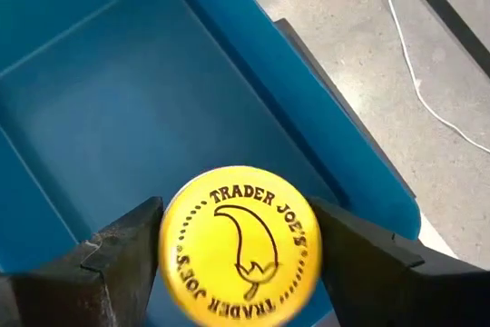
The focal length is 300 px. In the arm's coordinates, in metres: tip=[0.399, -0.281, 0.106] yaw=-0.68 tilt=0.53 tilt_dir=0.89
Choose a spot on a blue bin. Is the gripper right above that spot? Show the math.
Blue bin: at (98, 98)
Where the gripper would land: (241, 213)
Error right in the picture ≈ -0.096 m
Error up in the picture ≈ 0.083 m
Picture right, in the arm's axes = (cos(yaw), sin(yaw)) = (cos(-0.68), sin(-0.68)) = (0.778, -0.629)
Picture up, in the arm's axes = (-sin(yaw), cos(yaw)) = (0.629, 0.778)
Move = error right × picture right + error up × picture up = -0.096 × (0.778, -0.629) + 0.083 × (0.629, 0.778) = (-0.022, 0.125) m
Goal = tip + move = (0.399, -0.281) + (-0.022, 0.125) = (0.377, -0.156) m
Length of the move = √((-0.022)² + 0.125²) = 0.127 m
Lined up (within 0.02 m)? 0.127 ≥ 0.02, so no
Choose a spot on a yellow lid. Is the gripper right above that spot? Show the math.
Yellow lid: at (241, 237)
Where the gripper would land: (241, 213)
Error right in the picture ≈ -0.003 m
Error up in the picture ≈ -0.008 m
Picture right, in the arm's axes = (cos(yaw), sin(yaw)) = (cos(-0.68), sin(-0.68)) = (0.778, -0.629)
Picture up, in the arm's axes = (-sin(yaw), cos(yaw)) = (0.629, 0.778)
Move = error right × picture right + error up × picture up = -0.003 × (0.778, -0.629) + (-0.008) × (0.629, 0.778) = (-0.007, -0.004) m
Goal = tip + move = (0.399, -0.281) + (-0.007, -0.004) = (0.392, -0.285) m
Length of the move = √((-0.007)² + (-0.004)²) = 0.008 m
Lined up (within 0.02 m)? 0.008 < 0.02, so yes
